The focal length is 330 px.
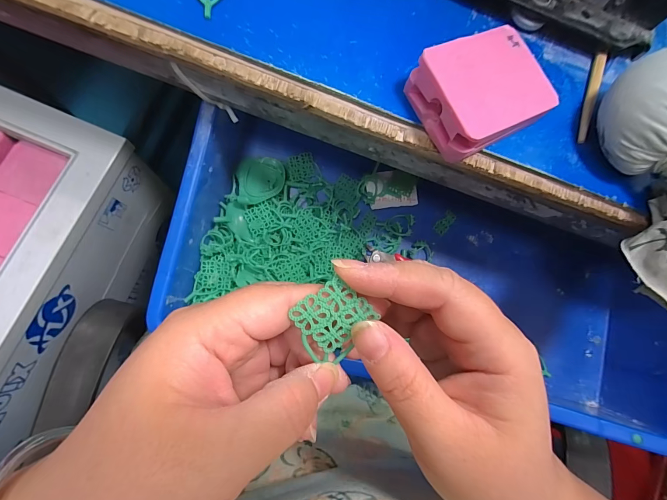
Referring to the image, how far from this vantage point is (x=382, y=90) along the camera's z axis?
203mm

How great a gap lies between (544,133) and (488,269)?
16.0 cm

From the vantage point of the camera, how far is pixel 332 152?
1.094 ft

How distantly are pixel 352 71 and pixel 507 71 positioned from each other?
8.9 cm

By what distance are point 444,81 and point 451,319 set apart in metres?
0.130

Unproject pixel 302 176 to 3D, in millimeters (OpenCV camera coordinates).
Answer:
(-31, -73, 328)

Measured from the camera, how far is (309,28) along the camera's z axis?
20.6cm

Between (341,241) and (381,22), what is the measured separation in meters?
0.180

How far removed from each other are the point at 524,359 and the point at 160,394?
0.404 ft

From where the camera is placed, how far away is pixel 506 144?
205mm

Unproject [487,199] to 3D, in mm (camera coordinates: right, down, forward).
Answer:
(114, -38, 247)

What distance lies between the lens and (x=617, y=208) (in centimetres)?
20.8

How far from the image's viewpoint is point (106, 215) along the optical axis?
1.175 ft

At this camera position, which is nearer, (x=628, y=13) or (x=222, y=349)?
(x=222, y=349)

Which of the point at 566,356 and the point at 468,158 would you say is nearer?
the point at 468,158

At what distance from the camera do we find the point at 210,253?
29.9 centimetres

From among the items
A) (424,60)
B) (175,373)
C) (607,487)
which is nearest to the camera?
(175,373)

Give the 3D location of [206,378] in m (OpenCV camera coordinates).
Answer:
(-0.042, 0.043, 0.109)

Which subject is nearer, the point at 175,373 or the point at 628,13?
the point at 175,373

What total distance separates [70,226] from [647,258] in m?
0.454

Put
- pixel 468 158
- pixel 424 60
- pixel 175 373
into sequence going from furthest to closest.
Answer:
pixel 468 158, pixel 424 60, pixel 175 373

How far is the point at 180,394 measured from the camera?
0.336 ft

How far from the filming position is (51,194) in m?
0.321
